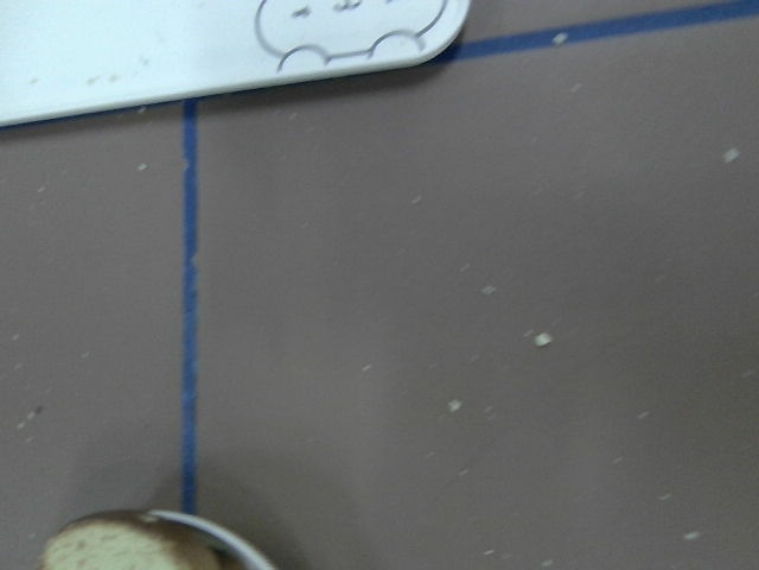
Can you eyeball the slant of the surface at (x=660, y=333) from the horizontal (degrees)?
0 deg

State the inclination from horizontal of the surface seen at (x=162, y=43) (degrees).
2 deg

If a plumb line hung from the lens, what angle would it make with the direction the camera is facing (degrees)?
14 deg

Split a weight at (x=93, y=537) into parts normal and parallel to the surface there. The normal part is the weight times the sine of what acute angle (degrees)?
83 deg

